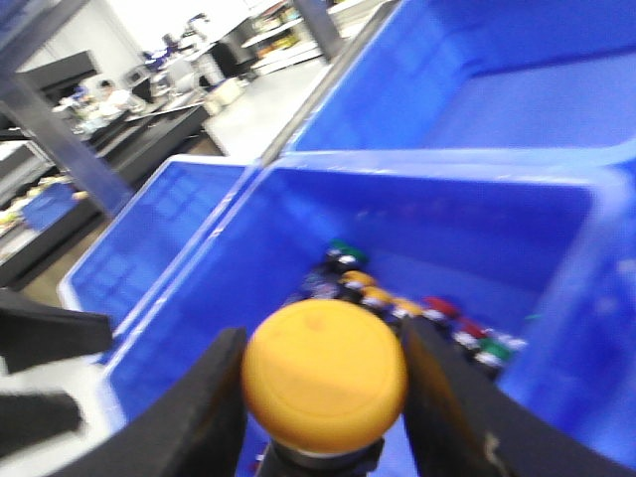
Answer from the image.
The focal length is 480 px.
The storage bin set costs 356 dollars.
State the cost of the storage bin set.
The storage bin set costs 356 dollars.
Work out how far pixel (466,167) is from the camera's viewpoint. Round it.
33 centimeters
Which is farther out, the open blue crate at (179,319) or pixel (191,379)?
the open blue crate at (179,319)
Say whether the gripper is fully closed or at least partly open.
At least partly open
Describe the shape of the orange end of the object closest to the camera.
The orange end is rounded, like a dome.
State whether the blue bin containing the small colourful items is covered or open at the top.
Open at the top
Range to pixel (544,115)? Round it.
57 centimeters
